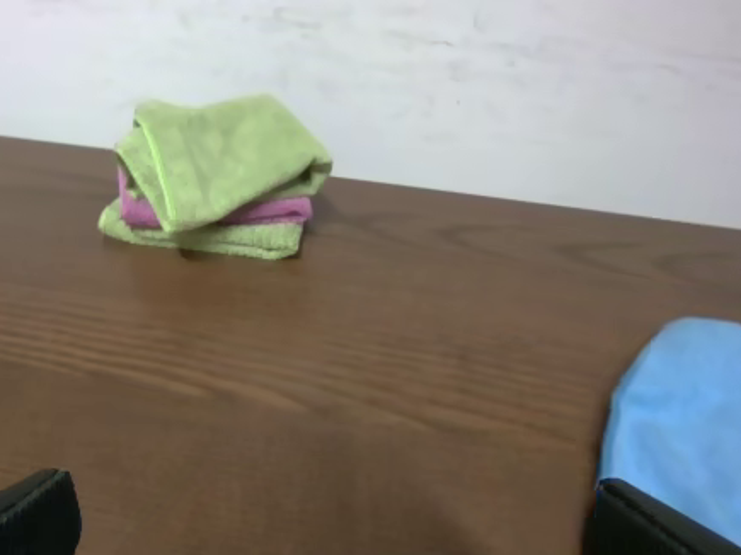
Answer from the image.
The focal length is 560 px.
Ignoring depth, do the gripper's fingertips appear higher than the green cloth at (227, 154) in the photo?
No.
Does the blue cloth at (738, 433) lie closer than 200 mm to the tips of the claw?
No
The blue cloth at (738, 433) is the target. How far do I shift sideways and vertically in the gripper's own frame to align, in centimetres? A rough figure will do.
You'd move 26 cm to the right and 15 cm down.
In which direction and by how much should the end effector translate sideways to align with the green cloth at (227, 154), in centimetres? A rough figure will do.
Around 8 cm to the left.
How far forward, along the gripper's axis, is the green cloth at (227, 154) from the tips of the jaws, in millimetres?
Still 387 mm.
